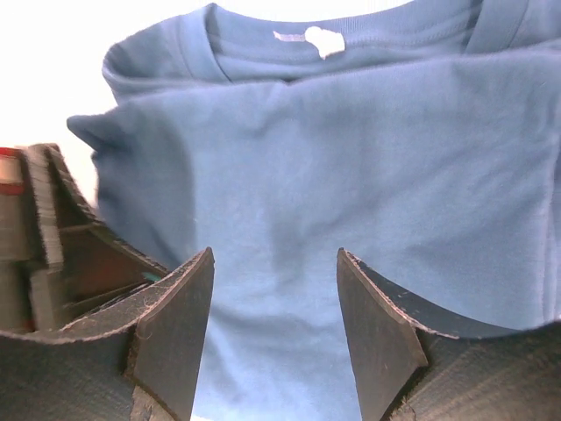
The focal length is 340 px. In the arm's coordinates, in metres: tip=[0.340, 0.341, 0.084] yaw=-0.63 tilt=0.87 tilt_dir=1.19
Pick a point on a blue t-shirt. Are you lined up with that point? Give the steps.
Blue t-shirt: pixel (404, 149)
Going straight down, the gripper lands at: (306, 241)
Error right in the picture ~ 0.057 m
Error up in the picture ~ 0.054 m
Picture right, in the arm's axes = (cos(yaw), sin(yaw)) = (cos(-0.63), sin(-0.63)) = (0.808, -0.589)
Picture up, in the arm's axes = (-sin(yaw), cos(yaw)) = (0.589, 0.808)
Move = error right * picture right + error up * picture up = 0.057 * (0.808, -0.589) + 0.054 * (0.589, 0.808) = (0.078, 0.010) m
New position = tip + move = (0.340, 0.341) + (0.078, 0.010) = (0.418, 0.351) m
Distance to move = sqrt(0.078**2 + 0.010**2) = 0.079 m
Lined up (within 0.02 m)? 0.079 >= 0.02, so no
